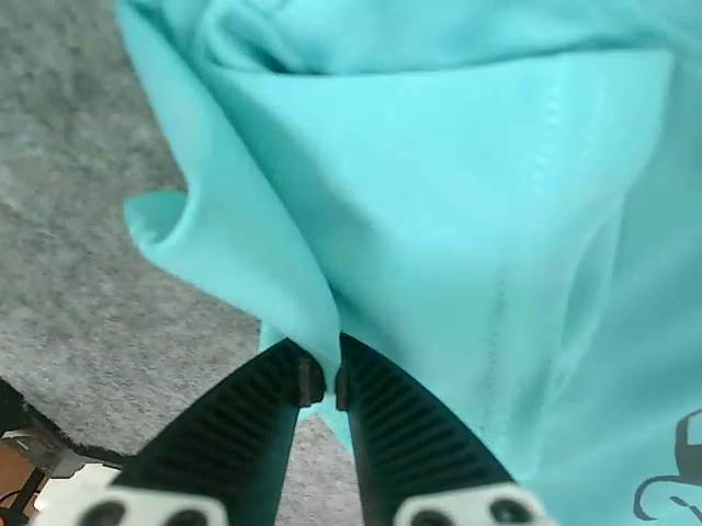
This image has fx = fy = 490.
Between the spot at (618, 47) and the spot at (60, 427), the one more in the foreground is the spot at (618, 47).
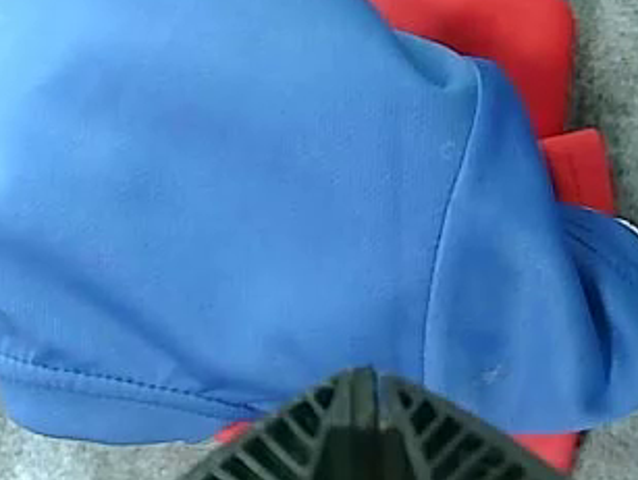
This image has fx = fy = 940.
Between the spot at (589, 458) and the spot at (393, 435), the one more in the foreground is the spot at (393, 435).
